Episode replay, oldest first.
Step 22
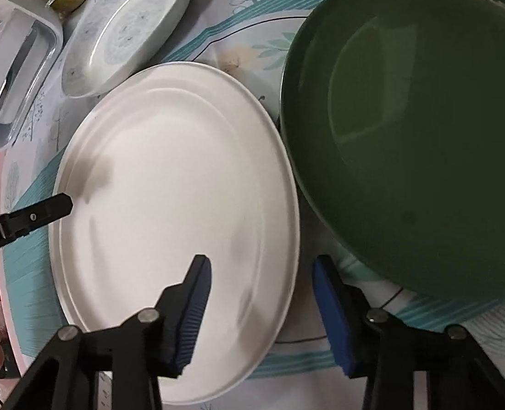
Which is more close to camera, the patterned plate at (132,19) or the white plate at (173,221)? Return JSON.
{"result": "white plate"}

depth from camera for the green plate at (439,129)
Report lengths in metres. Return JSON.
{"result_m": 0.11}

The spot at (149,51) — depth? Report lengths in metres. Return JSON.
{"result_m": 0.17}

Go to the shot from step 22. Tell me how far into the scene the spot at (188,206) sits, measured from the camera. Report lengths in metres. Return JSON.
{"result_m": 0.16}

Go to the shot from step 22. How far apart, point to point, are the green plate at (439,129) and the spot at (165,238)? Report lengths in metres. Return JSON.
{"result_m": 0.16}

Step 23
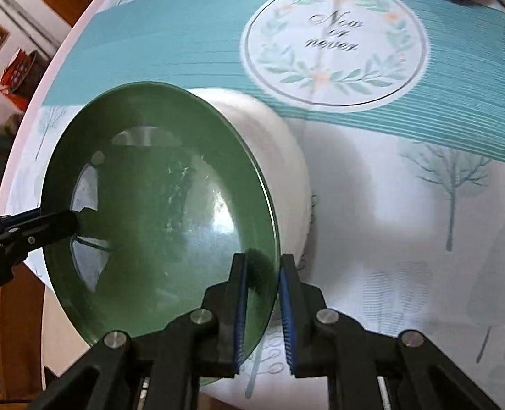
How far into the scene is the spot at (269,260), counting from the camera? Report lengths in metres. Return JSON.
{"result_m": 0.12}

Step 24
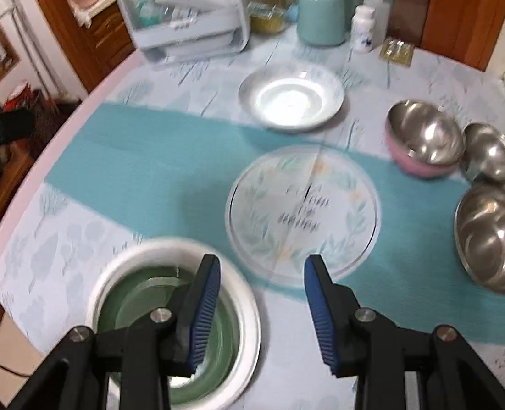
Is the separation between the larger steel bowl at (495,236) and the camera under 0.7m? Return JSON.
{"result": true}

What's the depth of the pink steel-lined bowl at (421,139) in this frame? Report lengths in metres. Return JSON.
{"result_m": 0.34}

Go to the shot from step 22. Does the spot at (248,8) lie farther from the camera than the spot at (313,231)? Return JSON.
{"result": true}

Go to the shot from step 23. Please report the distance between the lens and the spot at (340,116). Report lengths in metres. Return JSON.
{"result_m": 0.22}

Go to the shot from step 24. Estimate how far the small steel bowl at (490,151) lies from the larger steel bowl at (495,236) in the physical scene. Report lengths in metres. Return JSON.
{"result_m": 0.13}

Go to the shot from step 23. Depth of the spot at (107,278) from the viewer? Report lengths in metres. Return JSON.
{"result_m": 0.15}

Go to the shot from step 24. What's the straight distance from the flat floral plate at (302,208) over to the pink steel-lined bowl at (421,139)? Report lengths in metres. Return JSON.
{"result_m": 0.20}

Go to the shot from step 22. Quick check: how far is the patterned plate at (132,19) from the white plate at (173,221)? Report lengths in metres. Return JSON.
{"result_m": 0.21}

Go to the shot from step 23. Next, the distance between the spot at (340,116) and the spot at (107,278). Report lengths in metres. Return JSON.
{"result_m": 0.22}

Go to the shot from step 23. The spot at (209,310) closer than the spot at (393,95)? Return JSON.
{"result": true}

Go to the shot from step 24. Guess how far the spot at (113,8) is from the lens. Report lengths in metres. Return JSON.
{"result_m": 1.11}

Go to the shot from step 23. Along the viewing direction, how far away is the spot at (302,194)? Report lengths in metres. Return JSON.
{"result_m": 0.20}

